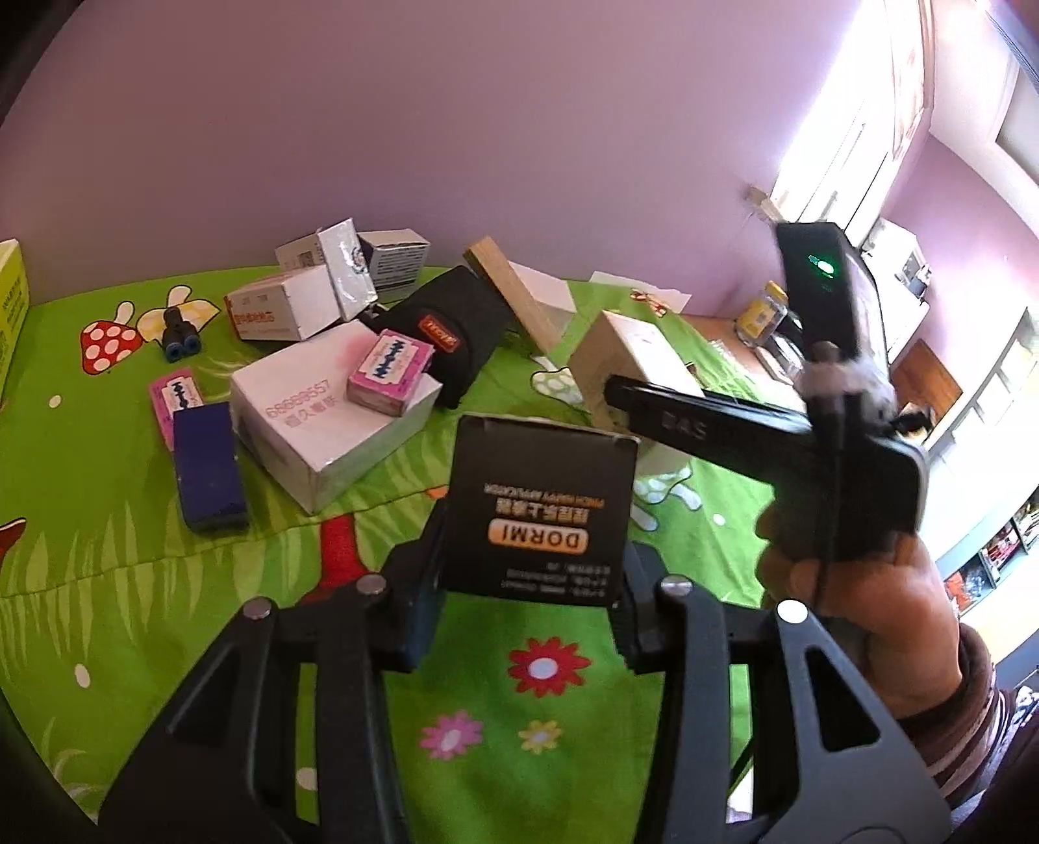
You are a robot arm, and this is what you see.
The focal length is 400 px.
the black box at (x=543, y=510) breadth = 4.1cm
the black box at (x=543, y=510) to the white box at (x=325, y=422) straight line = 11.4cm
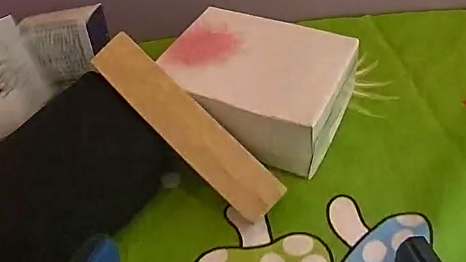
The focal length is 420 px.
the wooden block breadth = 2.2cm
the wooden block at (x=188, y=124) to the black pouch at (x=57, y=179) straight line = 5.8cm
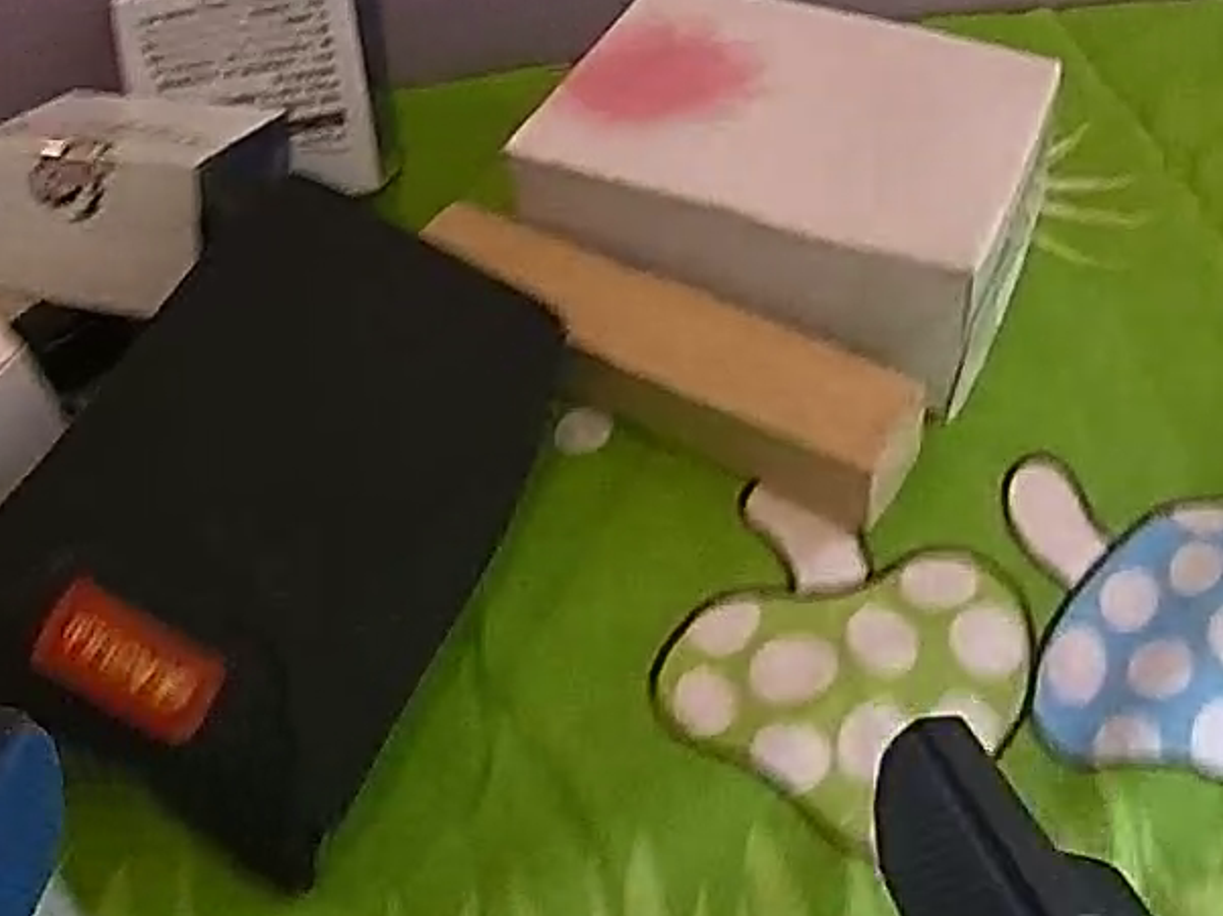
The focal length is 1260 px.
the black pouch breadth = 6.5cm
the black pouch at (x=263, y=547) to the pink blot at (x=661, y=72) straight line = 12.1cm
